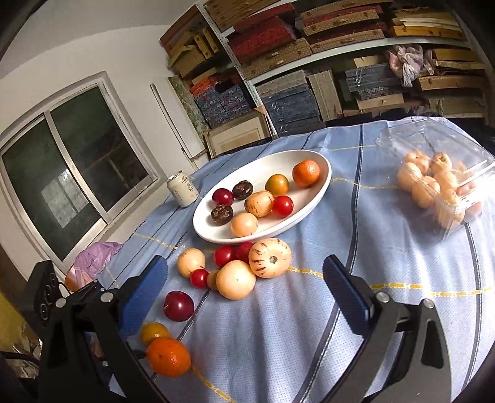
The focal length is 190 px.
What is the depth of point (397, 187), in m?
0.206
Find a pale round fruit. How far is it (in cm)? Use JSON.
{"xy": [235, 279], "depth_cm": 19.0}
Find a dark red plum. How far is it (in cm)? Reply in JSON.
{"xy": [178, 305], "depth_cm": 19.1}
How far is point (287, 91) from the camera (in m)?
1.186
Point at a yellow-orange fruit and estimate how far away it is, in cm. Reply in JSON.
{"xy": [154, 332], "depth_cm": 16.3}
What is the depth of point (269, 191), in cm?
30.7
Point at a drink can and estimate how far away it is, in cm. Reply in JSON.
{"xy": [182, 192], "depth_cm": 48.7}
